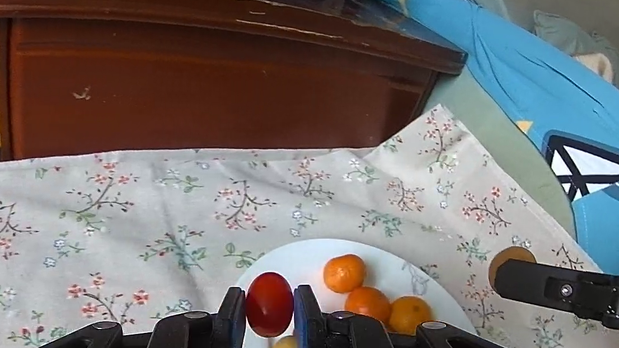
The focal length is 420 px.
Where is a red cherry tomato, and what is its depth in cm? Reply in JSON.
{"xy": [269, 304], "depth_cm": 14.0}
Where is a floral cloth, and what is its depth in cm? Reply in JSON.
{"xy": [76, 224], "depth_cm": 29.2}
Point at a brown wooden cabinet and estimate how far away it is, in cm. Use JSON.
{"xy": [216, 78], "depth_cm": 35.0}
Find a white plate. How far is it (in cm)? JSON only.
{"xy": [427, 286], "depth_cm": 33.6}
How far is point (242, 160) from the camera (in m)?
0.414
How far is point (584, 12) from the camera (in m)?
0.990
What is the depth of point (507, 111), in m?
0.390
